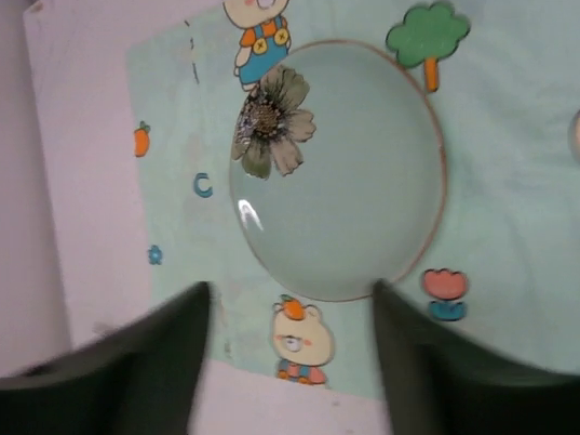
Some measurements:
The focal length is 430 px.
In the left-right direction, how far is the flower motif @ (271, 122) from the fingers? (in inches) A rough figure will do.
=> Left: 1 in
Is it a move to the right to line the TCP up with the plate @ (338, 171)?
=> Yes
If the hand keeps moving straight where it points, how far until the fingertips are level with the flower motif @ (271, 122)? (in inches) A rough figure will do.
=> 9 in
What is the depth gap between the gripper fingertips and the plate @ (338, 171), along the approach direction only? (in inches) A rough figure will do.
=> 7 in
